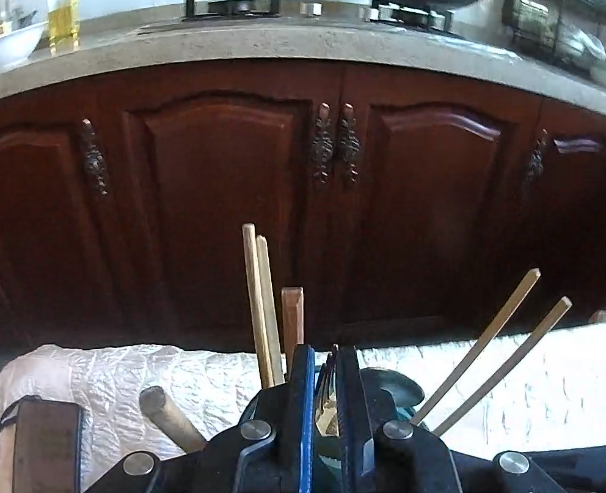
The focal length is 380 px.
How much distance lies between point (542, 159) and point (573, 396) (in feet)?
1.791

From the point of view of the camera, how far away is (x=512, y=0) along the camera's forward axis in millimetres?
883

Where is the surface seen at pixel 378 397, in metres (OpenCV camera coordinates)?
(0.021, 0.042, 0.099)

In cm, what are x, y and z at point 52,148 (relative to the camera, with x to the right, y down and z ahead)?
(-44.5, -17.9, 54.6)

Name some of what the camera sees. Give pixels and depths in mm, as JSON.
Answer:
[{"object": "stove counter", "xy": [327, 34], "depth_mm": 489}]

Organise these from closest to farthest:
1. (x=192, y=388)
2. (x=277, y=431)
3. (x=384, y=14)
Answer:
(x=277, y=431) < (x=192, y=388) < (x=384, y=14)

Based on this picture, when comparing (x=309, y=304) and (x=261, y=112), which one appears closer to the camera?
(x=261, y=112)

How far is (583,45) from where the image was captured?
2.586 feet

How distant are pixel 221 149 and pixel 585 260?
1003 mm

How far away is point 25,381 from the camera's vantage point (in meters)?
0.285

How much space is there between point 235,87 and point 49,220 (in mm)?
451

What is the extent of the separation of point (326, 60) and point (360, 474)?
566 millimetres

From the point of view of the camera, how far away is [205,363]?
12.18 inches

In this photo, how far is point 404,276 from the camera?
2.719ft

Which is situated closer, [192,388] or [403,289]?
[192,388]

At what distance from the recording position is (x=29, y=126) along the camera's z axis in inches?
20.14

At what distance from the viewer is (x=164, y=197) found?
2.119 feet

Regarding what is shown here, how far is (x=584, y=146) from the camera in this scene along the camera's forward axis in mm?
652
